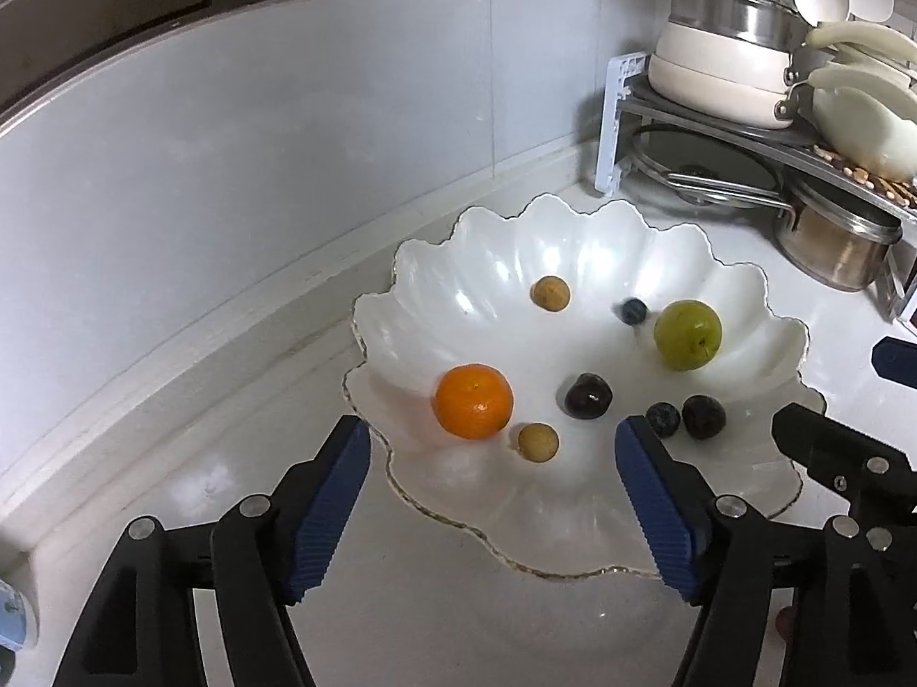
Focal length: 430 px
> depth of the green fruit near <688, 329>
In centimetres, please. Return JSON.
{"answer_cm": 25.8}
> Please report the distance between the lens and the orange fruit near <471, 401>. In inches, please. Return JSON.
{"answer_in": 9.1}
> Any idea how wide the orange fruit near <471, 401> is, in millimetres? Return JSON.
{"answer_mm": 45}
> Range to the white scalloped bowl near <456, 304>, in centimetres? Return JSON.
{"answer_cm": 30.0}
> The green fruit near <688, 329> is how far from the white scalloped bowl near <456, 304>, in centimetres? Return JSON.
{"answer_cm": 15.9}
